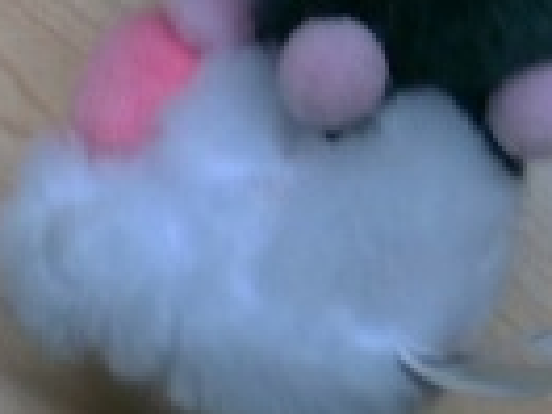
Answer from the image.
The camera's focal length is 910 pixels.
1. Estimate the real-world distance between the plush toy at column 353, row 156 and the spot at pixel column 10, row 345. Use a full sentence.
The actual distance between the plush toy at column 353, row 156 and the spot at pixel column 10, row 345 is close to 6.7 cm.
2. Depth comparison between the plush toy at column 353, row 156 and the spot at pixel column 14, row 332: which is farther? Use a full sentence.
Of the plush toy at column 353, row 156 and the spot at pixel column 14, row 332, the one sitting further away is the spot at pixel column 14, row 332.
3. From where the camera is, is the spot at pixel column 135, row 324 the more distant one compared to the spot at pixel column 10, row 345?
nope
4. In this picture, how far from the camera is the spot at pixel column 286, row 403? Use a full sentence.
The distance between the camera and the spot at pixel column 286, row 403 comes out to 9.5 cm.
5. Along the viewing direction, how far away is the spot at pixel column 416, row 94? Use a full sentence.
The spot at pixel column 416, row 94 has a depth from the camera of 9.3 cm.
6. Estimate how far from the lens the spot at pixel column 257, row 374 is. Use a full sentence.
Measured from the camera, the spot at pixel column 257, row 374 is 9.3 cm away.
